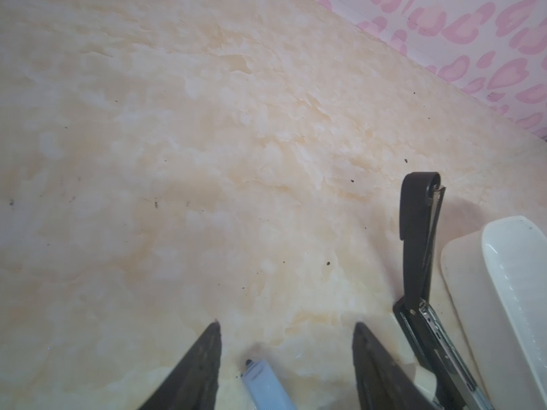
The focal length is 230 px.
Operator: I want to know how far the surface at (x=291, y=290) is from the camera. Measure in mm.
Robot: The surface at (x=291, y=290) sits about 230 mm away.
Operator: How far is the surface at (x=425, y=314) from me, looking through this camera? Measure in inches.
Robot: 9.4 in, roughly.
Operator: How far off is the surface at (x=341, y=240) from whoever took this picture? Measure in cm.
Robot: 26.8 cm from the camera.
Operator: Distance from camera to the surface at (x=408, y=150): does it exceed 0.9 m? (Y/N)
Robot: N
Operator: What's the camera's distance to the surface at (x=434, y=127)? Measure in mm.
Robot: About 419 mm from the camera.
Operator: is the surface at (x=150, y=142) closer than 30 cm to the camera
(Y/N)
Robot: Y
